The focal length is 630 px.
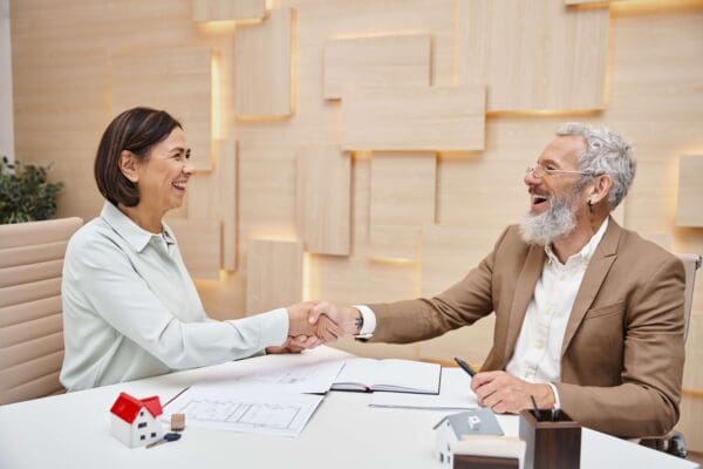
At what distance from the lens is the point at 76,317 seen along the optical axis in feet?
5.83

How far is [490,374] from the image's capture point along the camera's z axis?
1520mm

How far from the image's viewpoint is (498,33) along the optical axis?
105 inches

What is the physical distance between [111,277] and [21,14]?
9.59ft

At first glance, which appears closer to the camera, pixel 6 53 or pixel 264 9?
pixel 264 9

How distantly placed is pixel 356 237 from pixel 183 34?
1.47 m

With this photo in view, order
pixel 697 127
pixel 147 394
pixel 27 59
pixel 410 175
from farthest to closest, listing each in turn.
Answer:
pixel 27 59, pixel 410 175, pixel 697 127, pixel 147 394

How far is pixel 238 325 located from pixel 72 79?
2.68 meters

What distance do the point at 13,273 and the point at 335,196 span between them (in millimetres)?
1469

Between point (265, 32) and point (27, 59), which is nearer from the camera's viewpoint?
point (265, 32)

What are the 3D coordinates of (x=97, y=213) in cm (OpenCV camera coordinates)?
(-149, -12, 371)

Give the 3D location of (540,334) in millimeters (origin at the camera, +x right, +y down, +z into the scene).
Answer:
(571, 302, 1903)

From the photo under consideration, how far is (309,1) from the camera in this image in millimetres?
3064

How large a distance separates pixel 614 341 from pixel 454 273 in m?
1.14

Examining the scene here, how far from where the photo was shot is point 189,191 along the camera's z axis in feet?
11.3

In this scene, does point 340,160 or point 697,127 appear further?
point 340,160

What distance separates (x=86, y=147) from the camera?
12.2ft

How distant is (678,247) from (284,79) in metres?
1.93

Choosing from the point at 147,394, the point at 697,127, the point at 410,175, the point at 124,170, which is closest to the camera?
the point at 147,394

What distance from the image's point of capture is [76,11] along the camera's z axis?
144 inches

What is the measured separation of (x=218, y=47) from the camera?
131 inches

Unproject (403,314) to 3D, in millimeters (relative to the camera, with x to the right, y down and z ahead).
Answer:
(177, 272, 2139)

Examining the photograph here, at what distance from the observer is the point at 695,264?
1.85 metres
